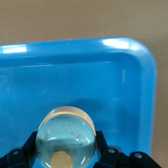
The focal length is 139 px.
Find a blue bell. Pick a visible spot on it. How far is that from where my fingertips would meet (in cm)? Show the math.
Where the fingertips would meet: pixel (67, 136), depth ≈ 16.4 cm
Blue bell: pixel (66, 138), depth ≈ 11.6 cm
Ahead = object depth - fingertip depth = 11.6 - 16.4 = -4.8 cm
Right of the fingertips ≈ 0.3 cm
Down from the fingertips ≈ -1.6 cm
Straight-line distance = sqrt(ahead^2 + right^2 + down^2) = sqrt((-4.8)^2 + 0.3^2 + (-1.6)^2) = 5.1 cm
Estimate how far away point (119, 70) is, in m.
0.164
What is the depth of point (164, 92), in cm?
17.0
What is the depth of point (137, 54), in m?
0.130
